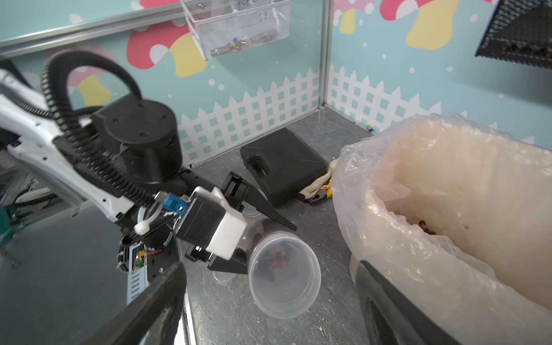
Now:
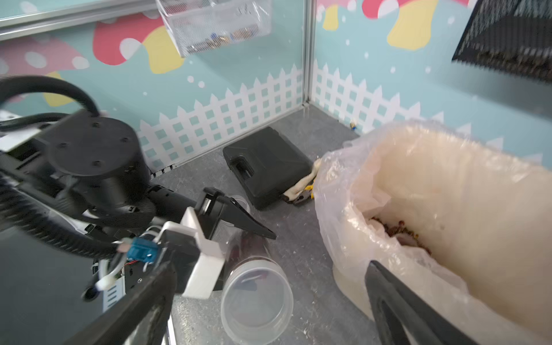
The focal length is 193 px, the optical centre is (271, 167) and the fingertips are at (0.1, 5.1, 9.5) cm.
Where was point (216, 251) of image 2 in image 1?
[240, 216]
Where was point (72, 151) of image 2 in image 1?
[123, 125]
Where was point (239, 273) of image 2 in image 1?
[265, 243]
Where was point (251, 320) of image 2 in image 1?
[277, 296]
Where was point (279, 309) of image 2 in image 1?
[304, 288]
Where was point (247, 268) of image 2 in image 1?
[273, 238]
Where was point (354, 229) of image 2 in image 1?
[375, 215]
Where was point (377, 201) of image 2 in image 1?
[397, 193]
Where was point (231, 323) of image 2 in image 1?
[259, 295]
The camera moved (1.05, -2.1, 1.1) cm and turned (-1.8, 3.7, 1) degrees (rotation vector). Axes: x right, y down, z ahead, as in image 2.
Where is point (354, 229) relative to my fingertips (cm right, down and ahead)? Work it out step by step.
In image 1: (375, 215)
Lens distortion: small
Corrected for the turn = (375, 215) rotated by (1.8, -3.7, -1) degrees = (360, 206)
Shift in y = 206 − 229 = -23 px
Pixels from centre = 206 − 167 = 39 px
Depth = (focal length × move down − pixels from centre × move ahead) / shift = (193 × (-2.1) − 39 × 1.1) / (-23) = (-405.3 − 42.9) / (-23) = -448.2 / (-23) = 19.5 cm
Right of the camera ≈ 8.4 cm
Down from the camera ≈ 5.9 cm
From the fingertips = (right, down, depth) − fingertips = (8.4, 5.9, 19.5) − (0.1, 5.1, 9.5) = (8.3, 0.8, 10.0) cm
Between the fingers? no
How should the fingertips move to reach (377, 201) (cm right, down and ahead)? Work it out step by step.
In image 1: (397, 193)
Lens distortion: small
Corrected for the turn = (397, 193) rotated by (1.8, -3.7, -1) degrees = (380, 184)
Shift in y = 184 − 201 = -17 px
Pixels from centre = 184 − 167 = 17 px
Depth = (focal length × move down − pixels from centre × move ahead) / shift = (193 × (-2.1) − 17 × 1.1) / (-17) = (-405.3 − 18.7) / (-17) = -424 / (-17) = 24.9 cm
Right of the camera ≈ 13.6 cm
Down from the camera ≈ 4.1 cm
From the fingertips = (right, down, depth) − fingertips = (13.6, 4.1, 24.9) − (0.1, 5.1, 9.5) = (13.5, -1.0, 15.4) cm
Between the fingers? no
